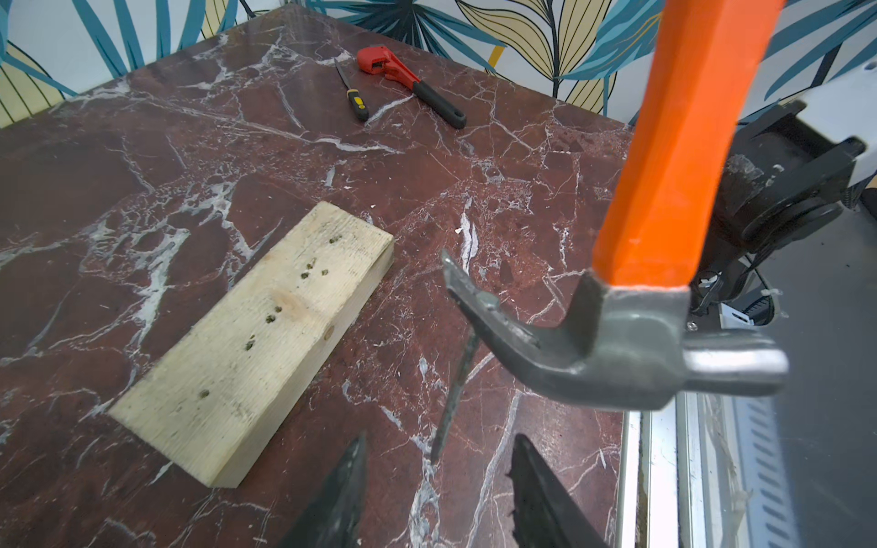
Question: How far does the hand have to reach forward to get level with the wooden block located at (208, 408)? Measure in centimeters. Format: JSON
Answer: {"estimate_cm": 7.3}

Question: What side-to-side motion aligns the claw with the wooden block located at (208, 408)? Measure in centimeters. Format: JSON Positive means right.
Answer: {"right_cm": -14.3}

